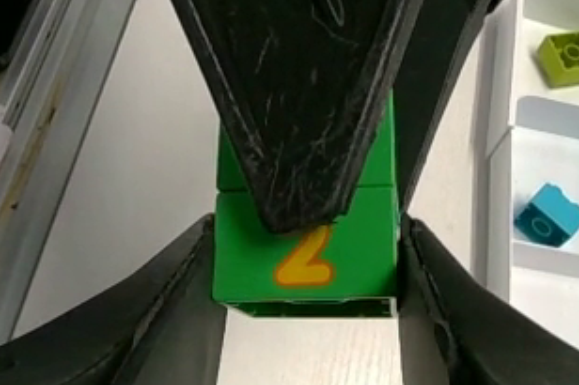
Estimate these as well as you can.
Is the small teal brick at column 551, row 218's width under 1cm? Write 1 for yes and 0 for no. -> 0
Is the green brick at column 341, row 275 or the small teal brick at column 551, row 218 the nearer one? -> The green brick is nearer.
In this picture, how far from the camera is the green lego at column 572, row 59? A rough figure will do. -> 52cm or so.
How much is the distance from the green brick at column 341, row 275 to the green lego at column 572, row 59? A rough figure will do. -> It's about 43cm.
